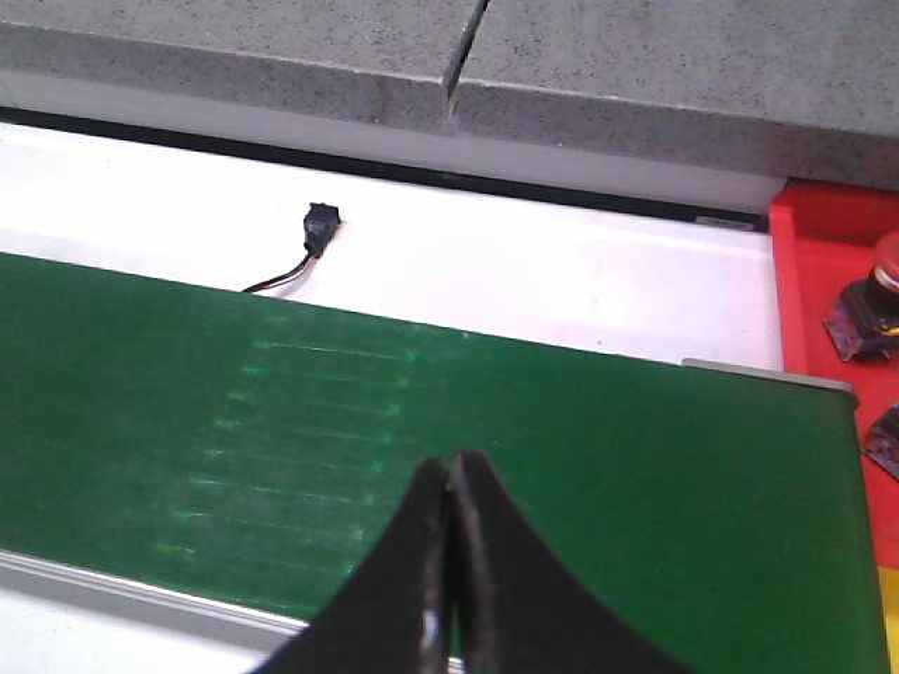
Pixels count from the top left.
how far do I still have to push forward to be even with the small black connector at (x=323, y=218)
0.368 metres
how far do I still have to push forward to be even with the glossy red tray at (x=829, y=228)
0.351 metres
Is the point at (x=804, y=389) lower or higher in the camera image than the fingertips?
higher
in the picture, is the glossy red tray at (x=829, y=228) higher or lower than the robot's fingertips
higher
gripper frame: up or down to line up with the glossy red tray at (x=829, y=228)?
down
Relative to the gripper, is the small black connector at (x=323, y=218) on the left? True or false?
true
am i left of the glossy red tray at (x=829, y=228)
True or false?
true
